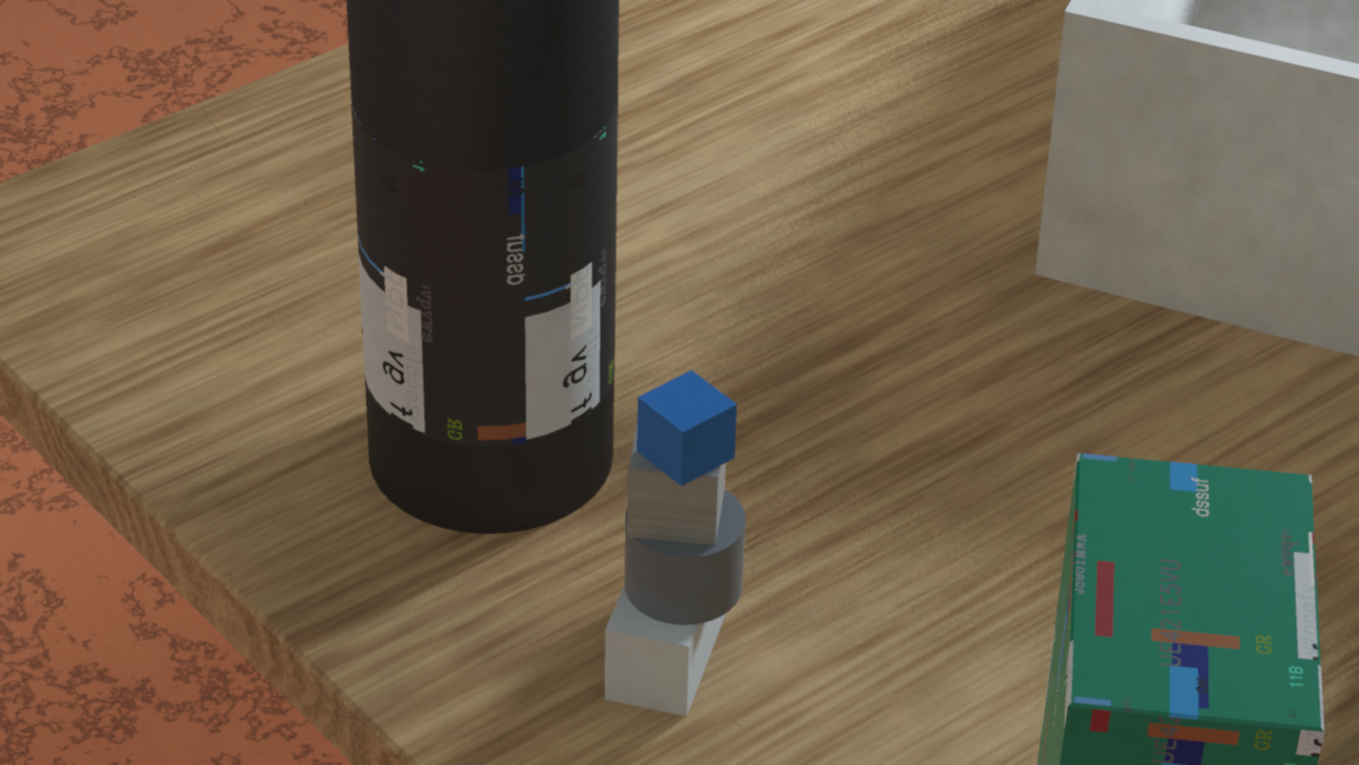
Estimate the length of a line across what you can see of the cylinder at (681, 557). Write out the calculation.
Real size ≈ 3.8 cm
Edge pixels: (625, 557), (743, 557)
Size in pixels = 743 − 625 = 118 px
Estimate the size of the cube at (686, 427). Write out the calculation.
Real size ≈ 3.6 cm
Edge pixels: (639, 452), (735, 403)
Size in pixels = √((735 − 639)² + (452 − 403)²) = 108 px
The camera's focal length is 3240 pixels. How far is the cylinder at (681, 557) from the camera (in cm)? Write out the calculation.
Distance from the camera = focal length × real size ÷ size in pixels = 3240 × 3.8 ÷ 118 = 104.3 cm
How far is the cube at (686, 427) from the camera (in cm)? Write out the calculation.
Distance from the camera = focal length × real size ÷ size in pixels = 3240 × 3.6 ÷ 108 = 108.0 cm
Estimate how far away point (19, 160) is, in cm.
249.7
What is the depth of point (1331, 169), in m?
1.179
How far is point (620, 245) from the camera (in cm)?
126.7
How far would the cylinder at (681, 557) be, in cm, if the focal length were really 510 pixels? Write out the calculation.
Distance from the camera = focal length × real size ÷ size in pixels = 510 × 3.8 ÷ 118 = 16.4 cm
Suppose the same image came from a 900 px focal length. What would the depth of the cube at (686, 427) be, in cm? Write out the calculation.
Distance from the camera = focal length × real size ÷ size in pixels = 900 × 3.6 ÷ 108 = 30.0 cm
